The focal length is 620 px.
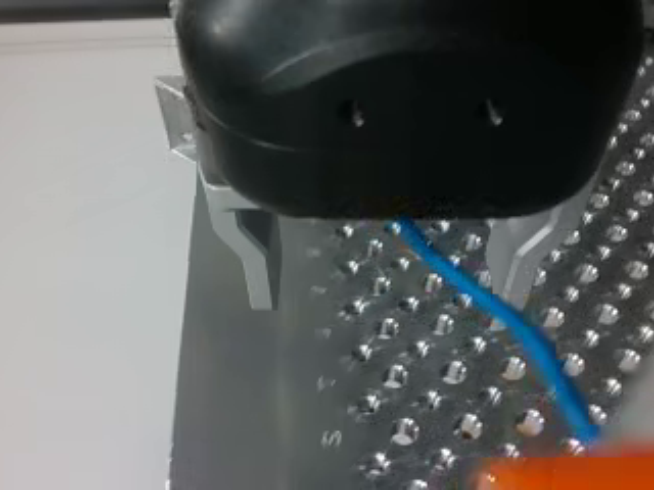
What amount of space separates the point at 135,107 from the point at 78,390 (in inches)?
7.91

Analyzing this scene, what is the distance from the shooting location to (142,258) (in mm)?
301

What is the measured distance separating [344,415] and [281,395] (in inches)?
0.87

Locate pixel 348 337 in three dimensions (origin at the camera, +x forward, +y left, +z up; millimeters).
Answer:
(217, -8, -33)

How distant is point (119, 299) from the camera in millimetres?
283

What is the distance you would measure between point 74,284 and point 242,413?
5.23 inches

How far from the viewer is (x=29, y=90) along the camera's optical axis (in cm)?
40.1

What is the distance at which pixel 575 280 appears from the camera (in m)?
0.23

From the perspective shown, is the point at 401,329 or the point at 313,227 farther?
the point at 313,227

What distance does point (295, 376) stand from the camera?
8.15 inches

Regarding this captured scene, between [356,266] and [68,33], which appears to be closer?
[356,266]

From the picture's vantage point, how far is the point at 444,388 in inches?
7.97

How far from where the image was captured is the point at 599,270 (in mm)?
238

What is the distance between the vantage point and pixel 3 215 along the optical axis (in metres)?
0.32

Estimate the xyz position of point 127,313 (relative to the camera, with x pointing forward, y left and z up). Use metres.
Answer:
(0.277, 0.088, -0.030)

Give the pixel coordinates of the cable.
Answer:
(489,307)

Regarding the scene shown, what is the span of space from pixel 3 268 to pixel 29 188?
55mm

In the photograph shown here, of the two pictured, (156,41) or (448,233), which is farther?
(156,41)
